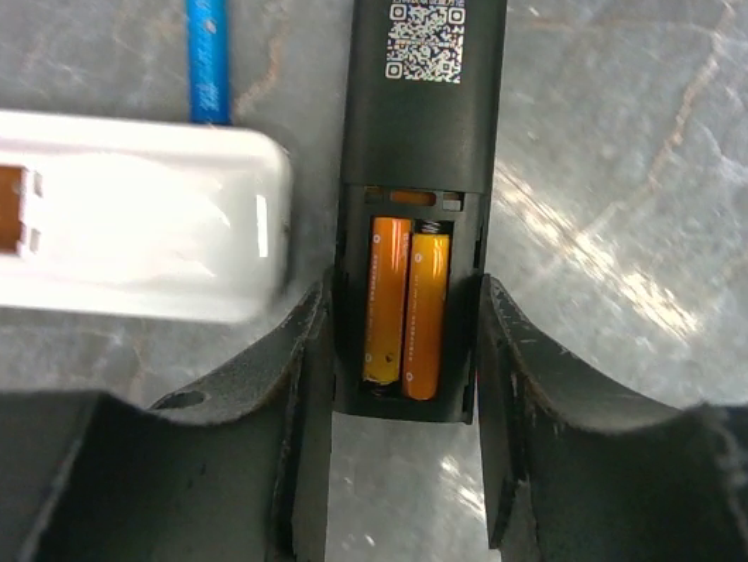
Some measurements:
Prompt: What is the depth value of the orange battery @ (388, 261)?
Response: In camera coordinates, the orange battery @ (388, 261) has a depth of 14 centimeters.

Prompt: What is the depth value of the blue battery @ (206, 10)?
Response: In camera coordinates, the blue battery @ (206, 10) has a depth of 14 centimeters.

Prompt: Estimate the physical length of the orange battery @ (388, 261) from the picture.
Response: The longest measurement of the orange battery @ (388, 261) is around 4 centimeters.

